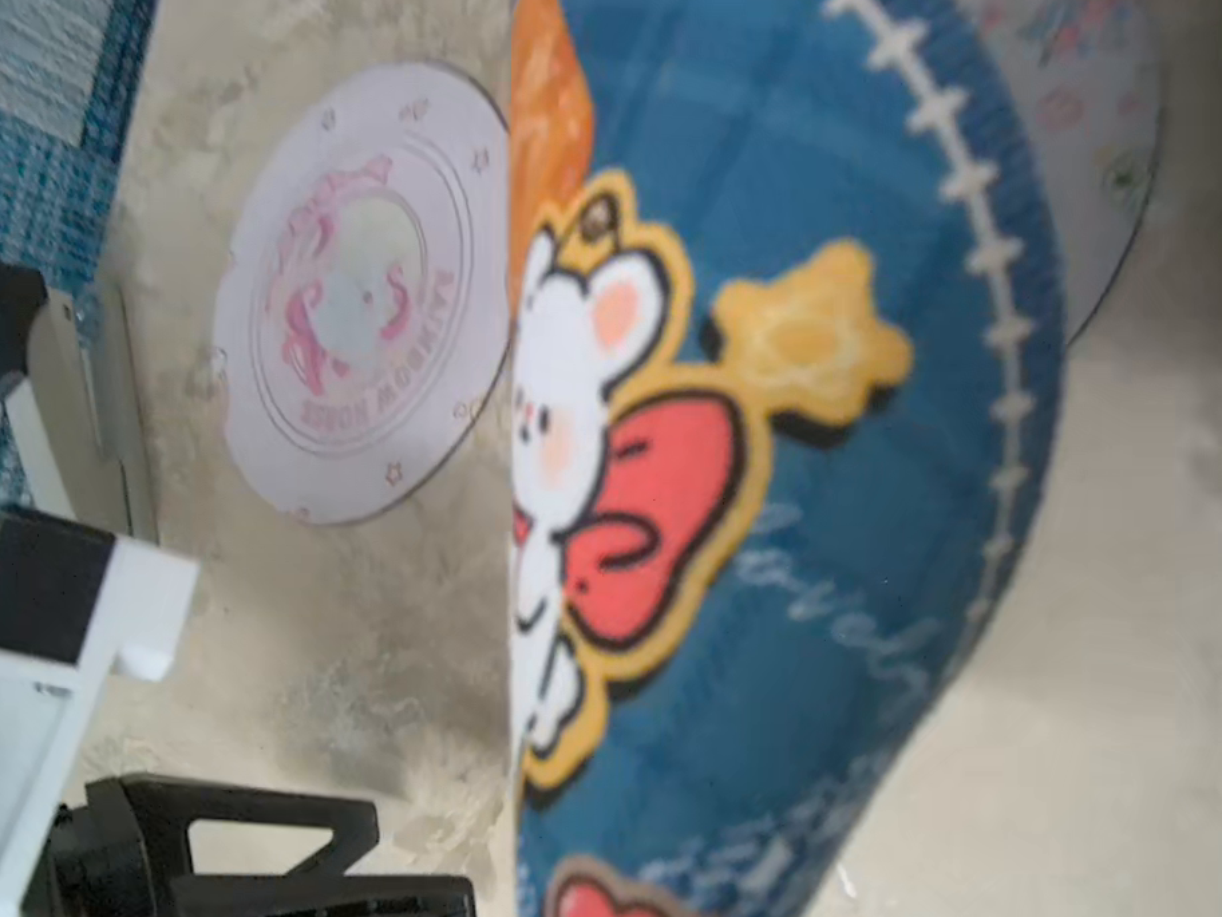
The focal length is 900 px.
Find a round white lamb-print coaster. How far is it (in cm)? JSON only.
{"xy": [364, 315], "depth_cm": 37.1}
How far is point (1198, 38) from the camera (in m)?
0.224
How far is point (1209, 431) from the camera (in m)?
0.214
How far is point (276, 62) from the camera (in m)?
0.425
